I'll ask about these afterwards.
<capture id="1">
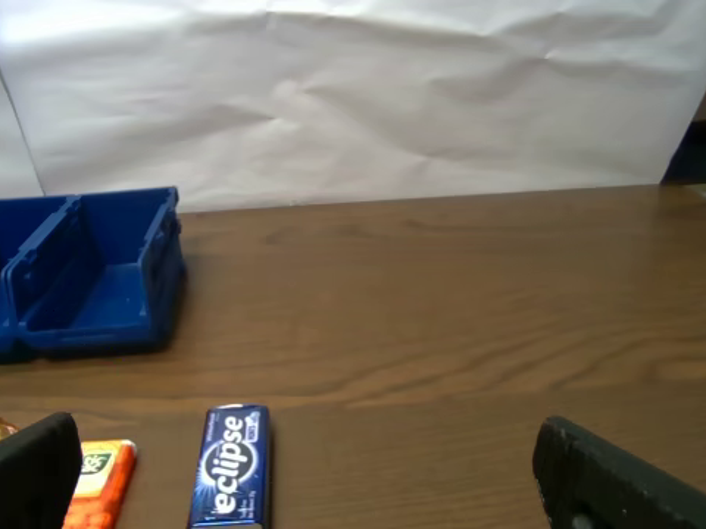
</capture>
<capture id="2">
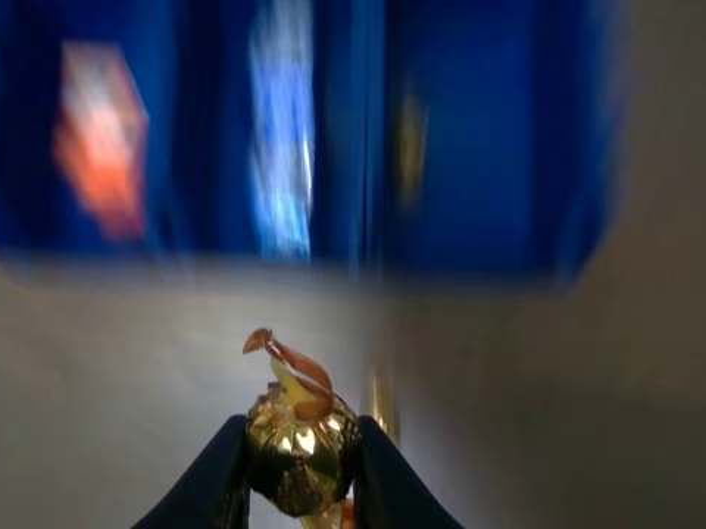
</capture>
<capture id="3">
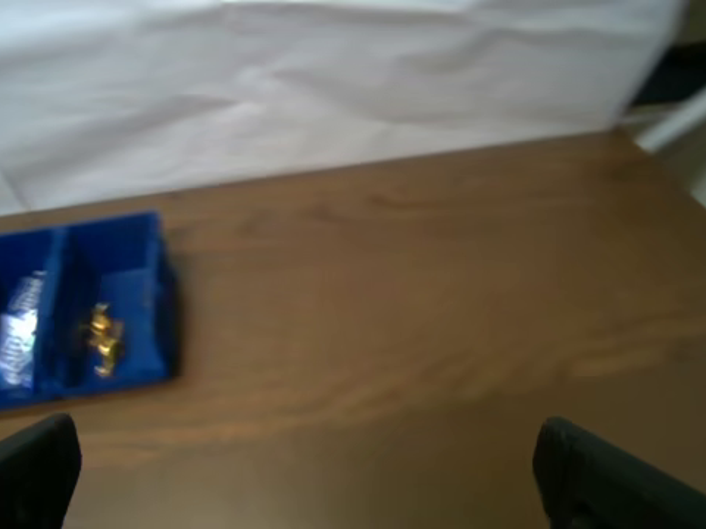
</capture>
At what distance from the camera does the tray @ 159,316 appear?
421 millimetres or so.
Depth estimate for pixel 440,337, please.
That's 481 millimetres.
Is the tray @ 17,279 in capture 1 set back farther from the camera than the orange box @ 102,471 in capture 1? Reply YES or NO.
YES
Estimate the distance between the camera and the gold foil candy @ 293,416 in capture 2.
About 80 millimetres.
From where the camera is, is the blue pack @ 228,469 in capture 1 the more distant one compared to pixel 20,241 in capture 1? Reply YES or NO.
NO
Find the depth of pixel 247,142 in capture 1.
Close to 572 millimetres.
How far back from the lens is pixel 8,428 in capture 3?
Pixel 8,428 in capture 3 sits about 407 millimetres away.
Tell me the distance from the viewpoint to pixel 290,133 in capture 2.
263 millimetres from the camera.
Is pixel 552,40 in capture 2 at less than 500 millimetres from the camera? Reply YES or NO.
YES
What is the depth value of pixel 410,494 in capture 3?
Its depth is about 385 millimetres.
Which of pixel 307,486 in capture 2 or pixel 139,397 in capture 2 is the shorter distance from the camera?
That's pixel 307,486 in capture 2.
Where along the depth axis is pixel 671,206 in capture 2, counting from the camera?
It's about 293 millimetres away.
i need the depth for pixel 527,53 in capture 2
I'd estimate 280 millimetres.
